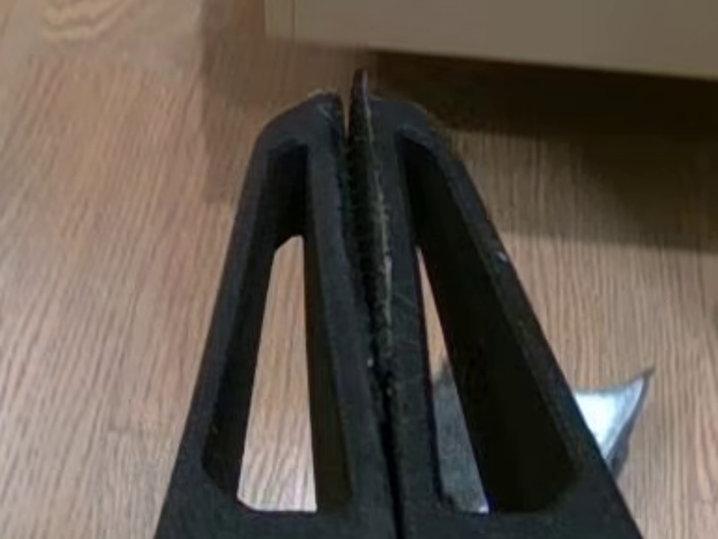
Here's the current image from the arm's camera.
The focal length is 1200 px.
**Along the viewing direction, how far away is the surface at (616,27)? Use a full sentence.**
From where the picture was taken, the surface at (616,27) is about 791mm away.

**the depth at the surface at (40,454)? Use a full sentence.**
The surface at (40,454) sits 769mm from the camera.

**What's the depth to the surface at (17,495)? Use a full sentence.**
Relative to the camera, the surface at (17,495) sits at a depth of 754mm.

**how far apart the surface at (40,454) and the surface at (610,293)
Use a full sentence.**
Measured in 3D, the distance from the surface at (40,454) to the surface at (610,293) is 403mm.

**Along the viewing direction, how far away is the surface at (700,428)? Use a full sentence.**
Seen from the camera, the surface at (700,428) lies at a depth of 812mm.

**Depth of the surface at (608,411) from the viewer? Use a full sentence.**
From the viewpoint of this photo, the surface at (608,411) is 793mm away.

